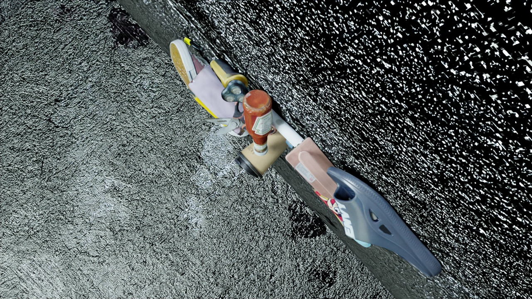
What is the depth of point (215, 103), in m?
1.008
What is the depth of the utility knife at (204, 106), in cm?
111.5
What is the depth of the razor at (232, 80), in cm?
85.4
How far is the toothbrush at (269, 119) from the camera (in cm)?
84.3
